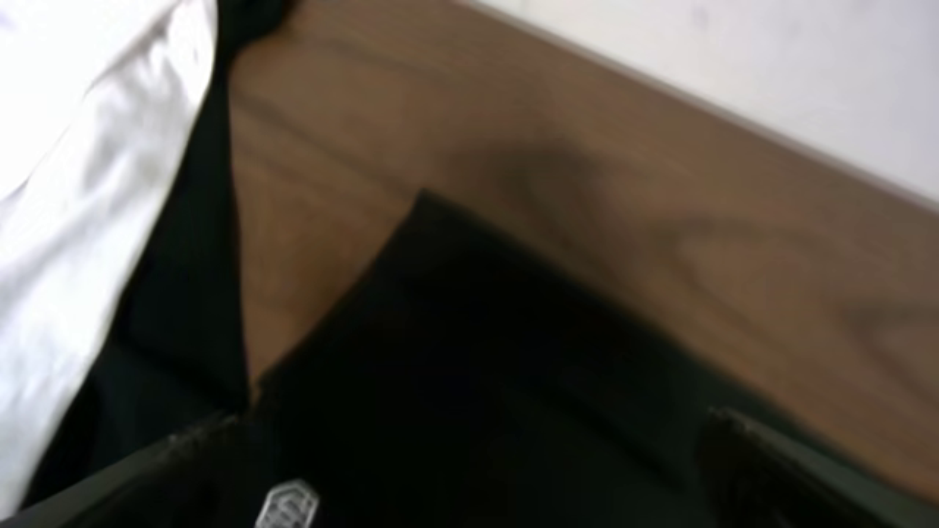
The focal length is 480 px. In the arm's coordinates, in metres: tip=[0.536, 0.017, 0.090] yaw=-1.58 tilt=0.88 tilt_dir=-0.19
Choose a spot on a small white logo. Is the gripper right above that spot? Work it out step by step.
Small white logo: pixel (291, 503)
Spot straight below the gripper: (416, 449)
Error right in the picture ~ -0.042 m
Error up in the picture ~ -0.018 m
Picture right, in the arm's axes = (cos(yaw), sin(yaw)) = (cos(-1.58), sin(-1.58)) = (-0.009, -1.000)
Picture up, in the arm's axes = (-sin(yaw), cos(yaw)) = (1.000, -0.009)
Move = error right * picture right + error up * picture up = -0.042 * (-0.009, -1.000) + (-0.018) * (1.000, -0.009) = (-0.018, 0.042) m
Target = tip + move = (0.536, 0.017) + (-0.018, 0.042) = (0.518, 0.059) m
Length of the move = sqrt((-0.018)**2 + 0.042**2) = 0.046 m
Lined up (within 0.02 m)? 0.046 >= 0.02, so no
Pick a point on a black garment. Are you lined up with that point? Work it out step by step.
Black garment: pixel (167, 376)
Spot straight below the gripper: (416, 449)
Error right in the picture ~ -0.087 m
Error up in the picture ~ 0.021 m
Picture right, in the arm's axes = (cos(yaw), sin(yaw)) = (cos(-1.58), sin(-1.58)) = (-0.009, -1.000)
Picture up, in the arm's axes = (-sin(yaw), cos(yaw)) = (1.000, -0.009)
Move = error right * picture right + error up * picture up = -0.087 * (-0.009, -1.000) + 0.021 * (1.000, -0.009) = (0.022, 0.087) m
Target = tip + move = (0.536, 0.017) + (0.022, 0.087) = (0.558, 0.104) m
Length of the move = sqrt(0.022**2 + 0.087**2) = 0.090 m
Lined up (within 0.02 m)? 0.090 >= 0.02, so no
